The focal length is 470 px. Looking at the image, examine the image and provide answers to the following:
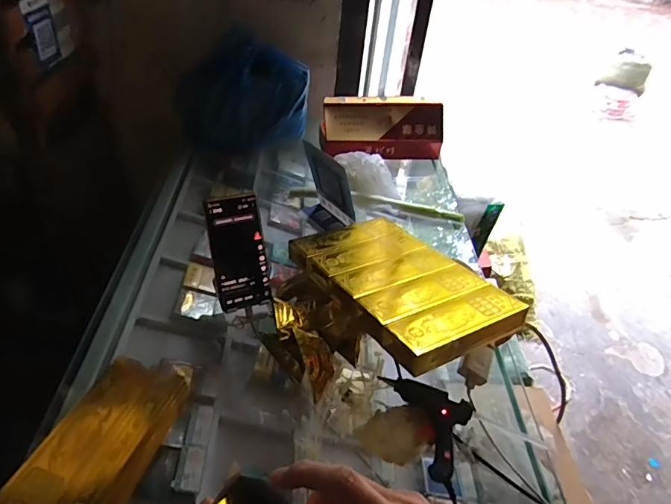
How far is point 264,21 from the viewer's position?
3.569 ft

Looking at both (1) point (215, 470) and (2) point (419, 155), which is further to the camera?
(2) point (419, 155)

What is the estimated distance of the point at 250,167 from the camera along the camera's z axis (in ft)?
3.61

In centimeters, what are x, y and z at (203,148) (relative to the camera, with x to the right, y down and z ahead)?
(-28.8, -22.5, 101.9)

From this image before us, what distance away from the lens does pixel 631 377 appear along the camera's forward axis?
5.336ft

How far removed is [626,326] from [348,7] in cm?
153.5

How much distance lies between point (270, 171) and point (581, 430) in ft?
4.08

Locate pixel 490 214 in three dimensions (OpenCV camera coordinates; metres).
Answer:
(0.334, -0.081, 1.009)

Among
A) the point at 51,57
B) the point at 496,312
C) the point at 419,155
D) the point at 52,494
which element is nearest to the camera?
the point at 52,494

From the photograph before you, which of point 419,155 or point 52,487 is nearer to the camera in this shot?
point 52,487

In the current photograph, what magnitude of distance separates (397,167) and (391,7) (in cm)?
107.3

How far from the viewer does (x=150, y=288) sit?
755 mm

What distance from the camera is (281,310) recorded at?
668 mm

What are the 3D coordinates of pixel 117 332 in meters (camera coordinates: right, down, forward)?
(-0.320, 0.119, 0.686)

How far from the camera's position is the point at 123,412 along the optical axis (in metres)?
0.54

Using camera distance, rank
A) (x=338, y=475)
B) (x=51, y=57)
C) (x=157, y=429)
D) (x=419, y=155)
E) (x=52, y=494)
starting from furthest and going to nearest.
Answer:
(x=419, y=155) > (x=51, y=57) > (x=157, y=429) > (x=52, y=494) > (x=338, y=475)

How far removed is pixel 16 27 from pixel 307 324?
722 millimetres

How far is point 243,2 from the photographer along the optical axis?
105.3 centimetres

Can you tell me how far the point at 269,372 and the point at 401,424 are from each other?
0.23 metres

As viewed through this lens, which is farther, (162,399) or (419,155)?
(419,155)

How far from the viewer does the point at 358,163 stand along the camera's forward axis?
93.5 centimetres

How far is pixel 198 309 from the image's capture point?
75.9 cm

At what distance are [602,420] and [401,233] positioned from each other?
116.1cm
